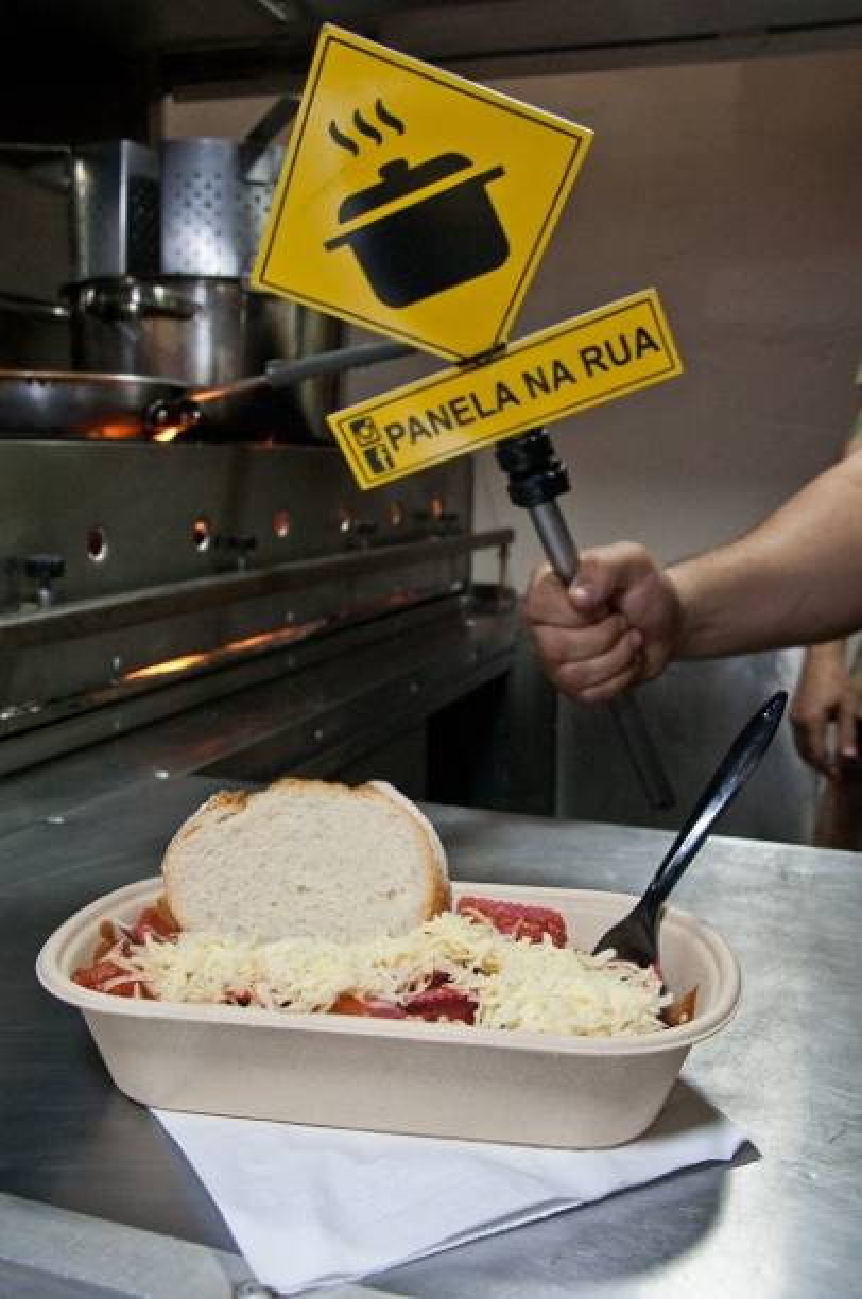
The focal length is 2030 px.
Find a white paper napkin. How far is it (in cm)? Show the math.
Pixel: (408, 1187)
Edge pixels: (217, 1204), (731, 1157)
Apparent size = √((731 - 217)² + (1204 - 1157)²) = 516 px
Real size ≈ 16.6 cm
Depth = focal length × real size / apparent size = 2030 × 16.6 / 516 = 65.3 cm
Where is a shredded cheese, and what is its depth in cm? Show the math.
Pixel: (408, 973)
Edge pixels: (111, 956), (667, 998)
Apparent size = √((667 - 111)² + (998 - 956)²) = 558 px
Real size ≈ 19.1 cm
Depth = focal length × real size / apparent size = 2030 × 19.1 / 558 = 69.5 cm
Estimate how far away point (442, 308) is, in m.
0.889
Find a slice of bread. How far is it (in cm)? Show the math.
Pixel: (306, 864)
Edge pixels: (162, 867), (444, 860)
Apparent size = √((444 - 162)² + (867 - 860)²) = 282 px
Real size ≈ 10.5 cm
Depth = focal length × real size / apparent size = 2030 × 10.5 / 282 = 75.6 cm
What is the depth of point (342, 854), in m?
0.758
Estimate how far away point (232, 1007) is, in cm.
67.2
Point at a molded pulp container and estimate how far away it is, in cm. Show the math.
Pixel: (400, 1051)
Edge pixels: (43, 981), (712, 1032)
Apparent size = √((712 - 43)² + (1032 - 981)²) = 671 px
Real size ≈ 22.2 cm
Depth = focal length × real size / apparent size = 2030 × 22.2 / 671 = 67.2 cm
